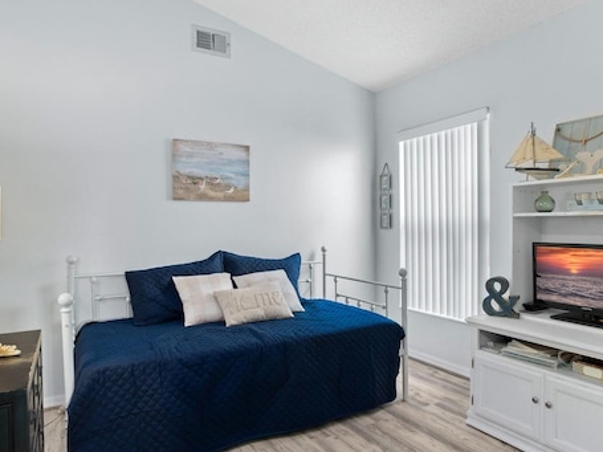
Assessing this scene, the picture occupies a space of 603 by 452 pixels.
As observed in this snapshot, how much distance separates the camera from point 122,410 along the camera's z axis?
2.13 m

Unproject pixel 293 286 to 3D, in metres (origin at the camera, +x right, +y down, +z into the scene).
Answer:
(-0.06, 0.49, 3.48)

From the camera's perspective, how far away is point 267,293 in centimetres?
306

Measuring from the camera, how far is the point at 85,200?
312 centimetres

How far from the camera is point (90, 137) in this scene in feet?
10.3

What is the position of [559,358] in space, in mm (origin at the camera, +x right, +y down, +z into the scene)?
(1385, 710, 2296)

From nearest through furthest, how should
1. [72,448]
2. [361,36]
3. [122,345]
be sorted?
[72,448] → [122,345] → [361,36]

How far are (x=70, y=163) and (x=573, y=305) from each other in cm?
340

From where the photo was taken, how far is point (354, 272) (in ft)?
14.4

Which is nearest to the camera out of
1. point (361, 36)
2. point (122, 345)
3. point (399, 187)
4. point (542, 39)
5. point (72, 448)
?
point (72, 448)

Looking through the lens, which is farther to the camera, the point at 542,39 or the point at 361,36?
the point at 361,36

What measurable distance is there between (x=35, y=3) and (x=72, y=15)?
0.22 m

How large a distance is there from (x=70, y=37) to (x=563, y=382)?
3.74 metres

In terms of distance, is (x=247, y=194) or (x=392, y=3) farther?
(x=247, y=194)

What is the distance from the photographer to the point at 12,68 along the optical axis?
114 inches

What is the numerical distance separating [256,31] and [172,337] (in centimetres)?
264

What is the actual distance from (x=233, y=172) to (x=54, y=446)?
2.22m

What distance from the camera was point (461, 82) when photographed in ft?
11.5

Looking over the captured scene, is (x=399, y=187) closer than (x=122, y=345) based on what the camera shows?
No

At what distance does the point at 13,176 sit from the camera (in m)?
2.91

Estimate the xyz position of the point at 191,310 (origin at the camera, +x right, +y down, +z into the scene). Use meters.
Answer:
(-0.73, 0.57, 2.91)

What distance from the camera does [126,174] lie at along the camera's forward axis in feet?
10.7

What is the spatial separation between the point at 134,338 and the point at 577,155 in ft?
9.26
